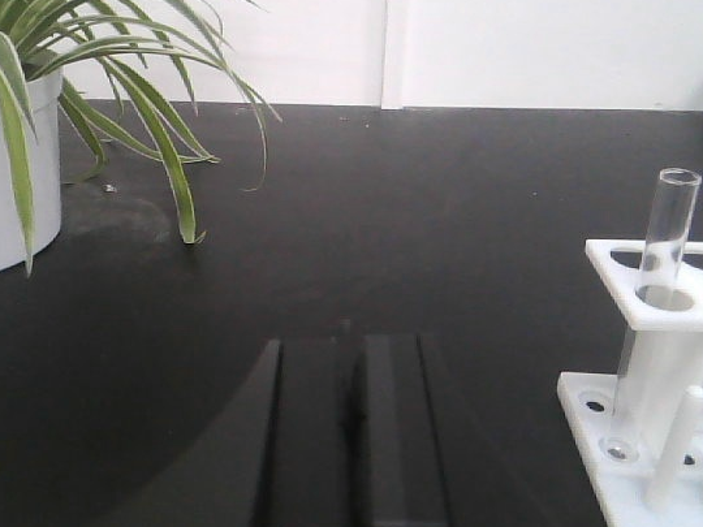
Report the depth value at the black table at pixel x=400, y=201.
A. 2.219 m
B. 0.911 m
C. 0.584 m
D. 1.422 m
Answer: C. 0.584 m
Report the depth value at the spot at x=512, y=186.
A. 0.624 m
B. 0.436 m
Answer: A. 0.624 m
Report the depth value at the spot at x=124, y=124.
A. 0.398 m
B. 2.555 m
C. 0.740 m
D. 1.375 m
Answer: C. 0.740 m
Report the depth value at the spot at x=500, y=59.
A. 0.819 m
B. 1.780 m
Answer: A. 0.819 m
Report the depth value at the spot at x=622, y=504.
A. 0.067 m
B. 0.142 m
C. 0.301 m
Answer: C. 0.301 m
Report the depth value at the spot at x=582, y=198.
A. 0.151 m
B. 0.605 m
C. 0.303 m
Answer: B. 0.605 m
